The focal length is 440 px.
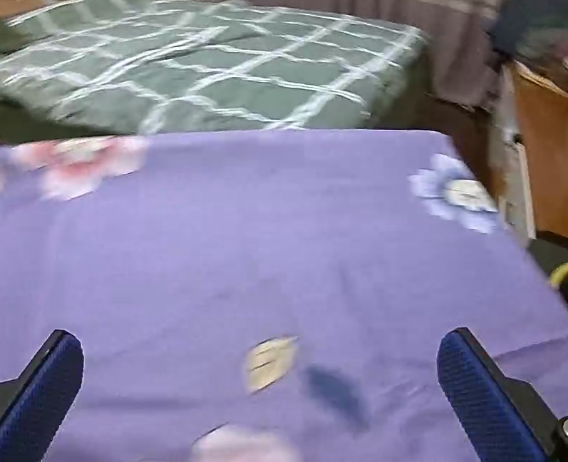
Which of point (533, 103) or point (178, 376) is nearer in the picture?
point (178, 376)

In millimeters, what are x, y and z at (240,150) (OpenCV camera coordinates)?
(-50, -93, 500)

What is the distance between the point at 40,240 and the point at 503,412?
40.3cm

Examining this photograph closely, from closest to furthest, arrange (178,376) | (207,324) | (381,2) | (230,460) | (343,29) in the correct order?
1. (230,460)
2. (178,376)
3. (207,324)
4. (343,29)
5. (381,2)

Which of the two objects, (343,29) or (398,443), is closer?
(398,443)

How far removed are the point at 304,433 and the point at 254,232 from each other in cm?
20.2

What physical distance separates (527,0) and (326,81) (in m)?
1.868

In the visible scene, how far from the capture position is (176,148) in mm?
488

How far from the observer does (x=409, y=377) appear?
0.295m

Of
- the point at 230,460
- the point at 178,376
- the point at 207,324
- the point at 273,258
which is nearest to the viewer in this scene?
the point at 230,460

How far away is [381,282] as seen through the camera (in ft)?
1.218

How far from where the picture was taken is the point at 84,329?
0.301 meters

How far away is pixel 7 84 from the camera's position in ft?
3.826

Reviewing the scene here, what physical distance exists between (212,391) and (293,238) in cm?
17.5

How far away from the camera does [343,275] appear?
37.6 centimetres

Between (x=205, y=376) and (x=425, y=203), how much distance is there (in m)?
0.310

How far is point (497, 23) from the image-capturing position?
6.895 feet

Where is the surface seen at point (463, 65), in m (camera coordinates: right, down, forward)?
(1.258, -1.122, 2.705)

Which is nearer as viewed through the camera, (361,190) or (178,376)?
(178,376)

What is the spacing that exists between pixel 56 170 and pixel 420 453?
0.452 meters

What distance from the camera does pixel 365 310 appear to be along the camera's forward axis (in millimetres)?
346

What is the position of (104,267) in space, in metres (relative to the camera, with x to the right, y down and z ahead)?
(-0.154, 0.032, 0.356)

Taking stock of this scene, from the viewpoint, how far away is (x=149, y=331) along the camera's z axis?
1.014ft
